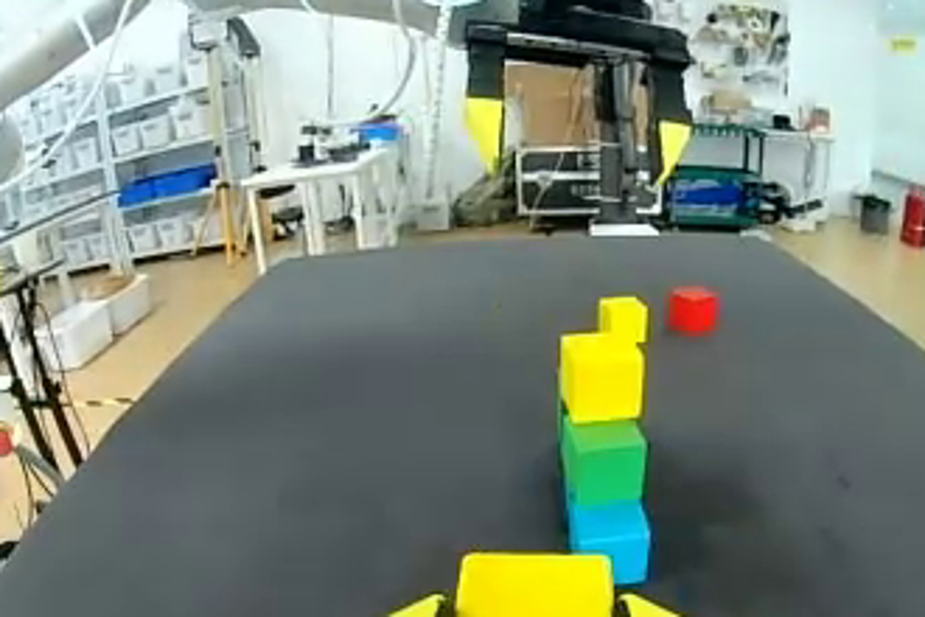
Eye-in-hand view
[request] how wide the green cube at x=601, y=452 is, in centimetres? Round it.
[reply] Approximately 3 centimetres.
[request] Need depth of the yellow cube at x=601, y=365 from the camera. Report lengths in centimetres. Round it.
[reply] Roughly 25 centimetres from the viewpoint.
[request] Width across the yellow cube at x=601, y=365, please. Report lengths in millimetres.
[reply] The yellow cube at x=601, y=365: about 35 millimetres.
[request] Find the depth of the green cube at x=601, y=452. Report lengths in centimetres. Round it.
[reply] It's 24 centimetres away.
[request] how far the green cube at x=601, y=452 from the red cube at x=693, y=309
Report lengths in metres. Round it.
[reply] approx 0.28 metres
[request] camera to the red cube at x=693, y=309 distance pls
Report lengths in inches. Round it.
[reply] Its depth is about 19 inches.
